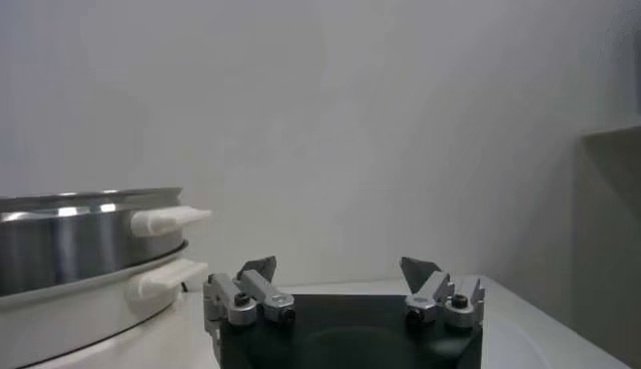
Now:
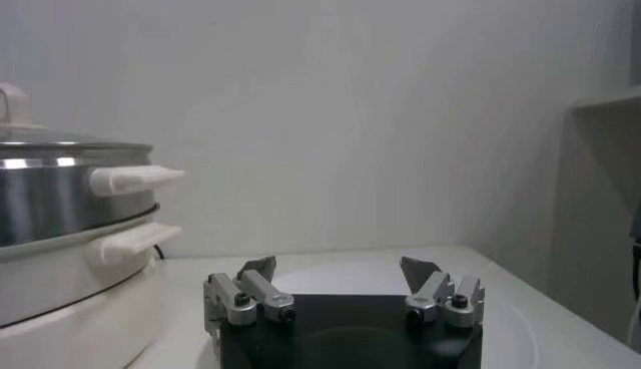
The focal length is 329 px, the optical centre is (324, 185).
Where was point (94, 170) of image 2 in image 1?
[135, 214]
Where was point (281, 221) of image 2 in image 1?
[299, 252]
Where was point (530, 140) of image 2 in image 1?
[540, 169]
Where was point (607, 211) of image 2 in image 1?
[627, 237]
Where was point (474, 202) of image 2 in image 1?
[488, 230]
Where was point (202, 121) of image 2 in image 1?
[223, 159]
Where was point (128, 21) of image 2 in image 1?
[158, 71]
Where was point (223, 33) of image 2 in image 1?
[243, 78]
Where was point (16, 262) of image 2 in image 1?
[68, 298]
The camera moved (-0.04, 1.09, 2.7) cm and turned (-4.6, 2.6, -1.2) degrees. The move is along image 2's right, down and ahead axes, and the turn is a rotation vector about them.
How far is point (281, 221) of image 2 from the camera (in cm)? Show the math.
Same point in image 1: (299, 252)
Lens distortion: small
With the camera's turn undone = (299, 252) rotated by (4.6, -2.6, 1.2) degrees = (283, 224)
Parallax in y = 224 - 221 = 3 px, too small to triangulate
Depth by eye ≈ 67.5 cm
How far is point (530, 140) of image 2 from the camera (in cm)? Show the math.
Same point in image 1: (540, 169)
Lens distortion: small
With the camera's turn undone = (540, 169) rotated by (4.6, -2.6, 1.2) degrees = (521, 147)
Parallax in x = 521 - 530 = -9 px, too small to triangulate
Depth by eye ≈ 67.5 cm
